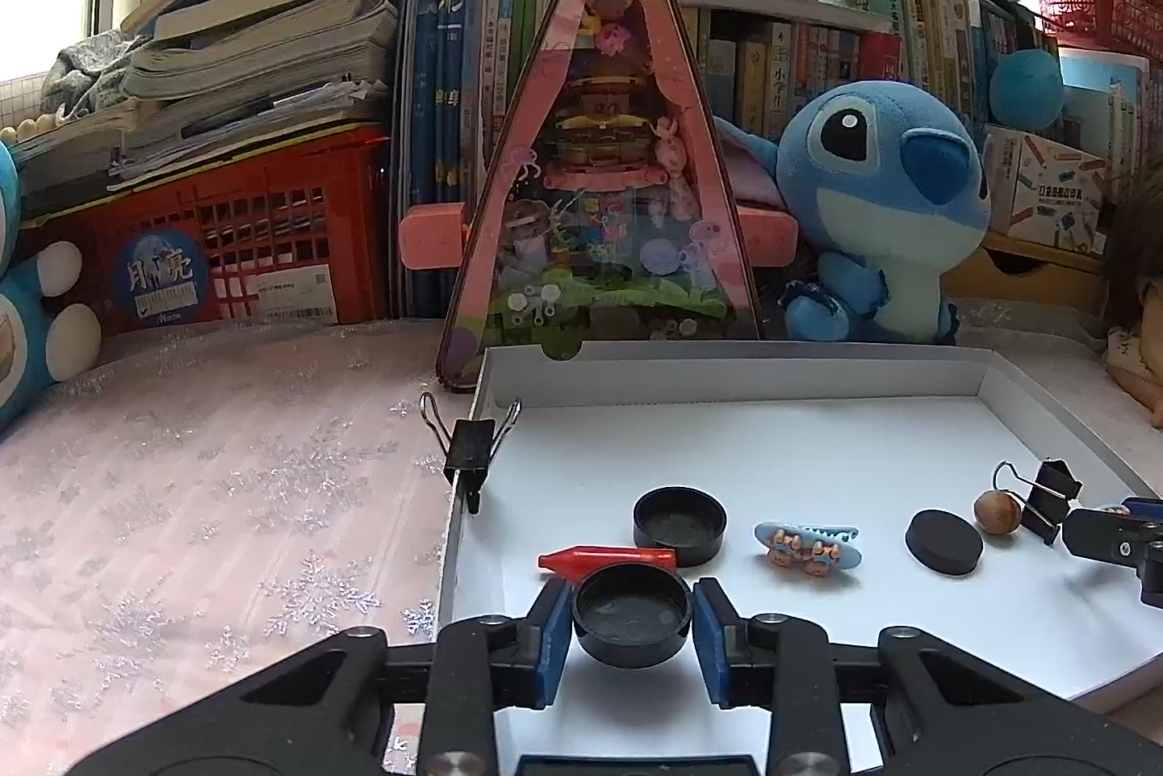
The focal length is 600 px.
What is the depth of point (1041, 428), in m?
0.284
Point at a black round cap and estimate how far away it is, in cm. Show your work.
Pixel: (631, 615)
Edge pixels: (633, 564), (633, 668)
Apparent size = 668 − 564 = 104 px
Real size ≈ 2.9 cm
Distance from the camera = focal length × real size / apparent size = 600 × 2.9 / 104 = 16.7 cm
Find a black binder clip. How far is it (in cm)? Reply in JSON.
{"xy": [1048, 497], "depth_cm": 22.3}
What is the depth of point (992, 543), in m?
0.226
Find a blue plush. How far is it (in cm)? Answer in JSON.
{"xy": [882, 197], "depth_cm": 29.1}
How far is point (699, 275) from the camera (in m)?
0.314
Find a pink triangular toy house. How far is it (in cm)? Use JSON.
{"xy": [600, 180], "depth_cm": 28.9}
